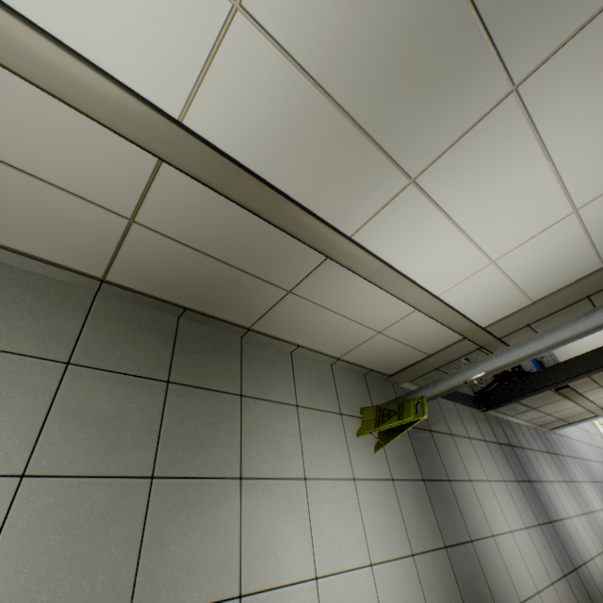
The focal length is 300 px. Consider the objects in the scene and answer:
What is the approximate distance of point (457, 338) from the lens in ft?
9.44

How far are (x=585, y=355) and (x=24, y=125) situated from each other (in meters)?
5.82

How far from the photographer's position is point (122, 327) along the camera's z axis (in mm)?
1798

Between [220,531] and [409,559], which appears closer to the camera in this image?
[220,531]

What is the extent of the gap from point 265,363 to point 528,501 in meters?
4.42

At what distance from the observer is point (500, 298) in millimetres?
2430

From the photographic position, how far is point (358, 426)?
8.84 ft

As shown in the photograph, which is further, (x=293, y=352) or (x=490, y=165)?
(x=293, y=352)

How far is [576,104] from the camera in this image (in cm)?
132

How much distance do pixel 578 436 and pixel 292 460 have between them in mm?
10916

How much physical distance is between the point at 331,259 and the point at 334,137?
68 centimetres

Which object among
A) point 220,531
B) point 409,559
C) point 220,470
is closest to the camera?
point 220,531

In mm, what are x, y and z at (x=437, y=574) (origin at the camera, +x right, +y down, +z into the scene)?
(1058, 2120, 2344)

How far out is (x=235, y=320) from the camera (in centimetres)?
224

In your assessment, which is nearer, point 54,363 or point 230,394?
point 54,363

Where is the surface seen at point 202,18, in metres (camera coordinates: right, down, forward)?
(-0.32, -0.91, 0.97)

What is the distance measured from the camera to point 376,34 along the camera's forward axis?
41.6 inches

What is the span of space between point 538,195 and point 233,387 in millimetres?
2180

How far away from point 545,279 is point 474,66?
1.81 meters

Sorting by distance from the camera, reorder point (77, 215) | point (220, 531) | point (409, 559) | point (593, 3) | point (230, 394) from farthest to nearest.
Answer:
point (409, 559) > point (230, 394) > point (220, 531) > point (77, 215) > point (593, 3)

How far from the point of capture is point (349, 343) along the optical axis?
8.86 ft

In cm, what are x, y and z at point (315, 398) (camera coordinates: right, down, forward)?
(11, 81, 254)

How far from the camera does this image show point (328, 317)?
2.35 meters
